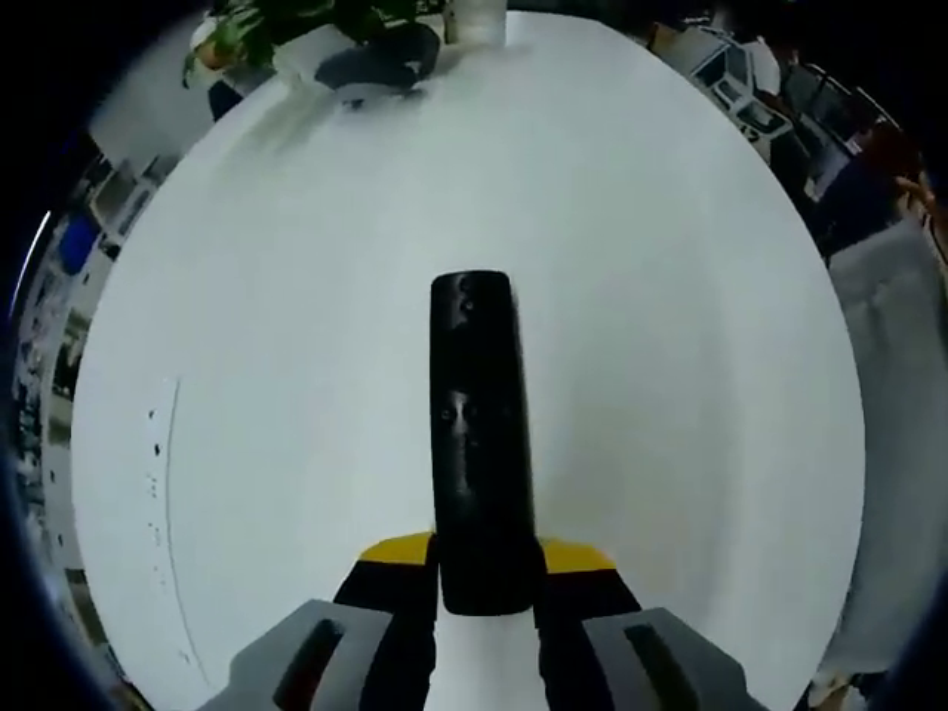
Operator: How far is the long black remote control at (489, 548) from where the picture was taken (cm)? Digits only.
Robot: 10.2
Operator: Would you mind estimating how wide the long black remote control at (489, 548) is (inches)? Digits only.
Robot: 1.5
